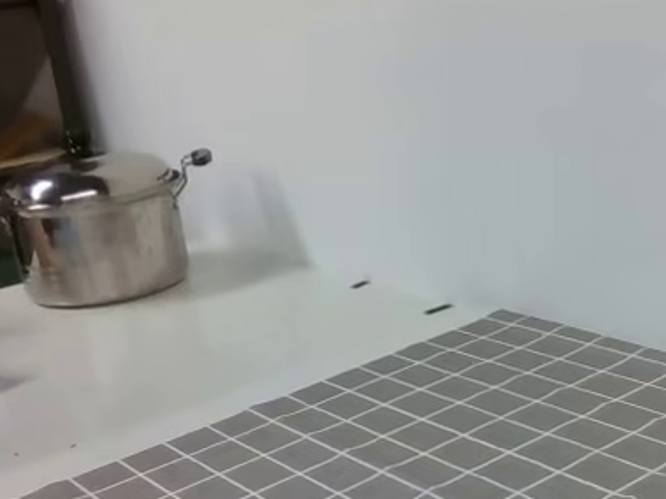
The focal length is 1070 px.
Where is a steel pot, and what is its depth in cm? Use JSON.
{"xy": [95, 231], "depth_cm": 117.5}
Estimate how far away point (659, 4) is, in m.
0.80
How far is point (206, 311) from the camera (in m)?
1.15
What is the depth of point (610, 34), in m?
0.84
